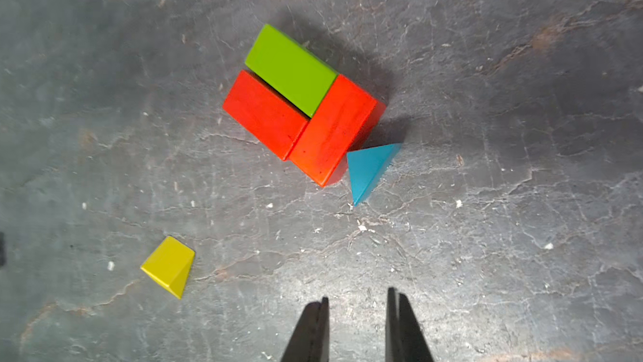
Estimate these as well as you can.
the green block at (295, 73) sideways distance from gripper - left: 0.03 m
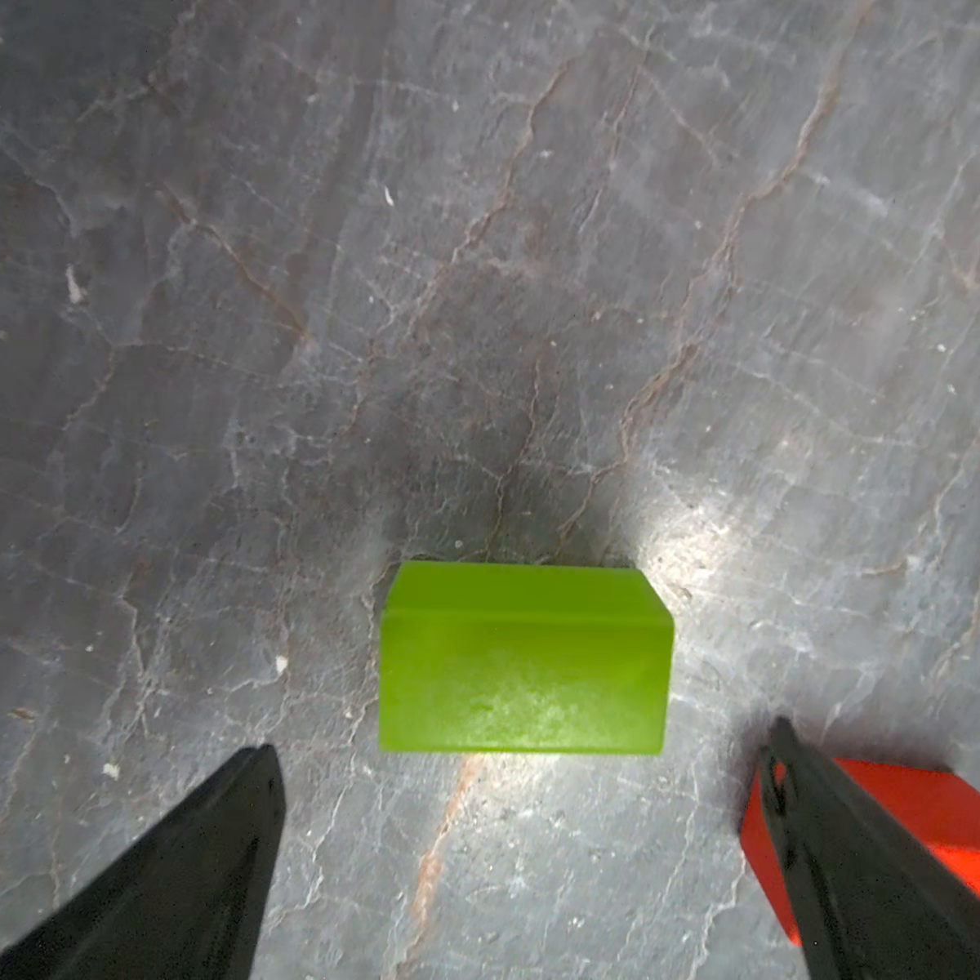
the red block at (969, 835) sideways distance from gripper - right: 0.11 m
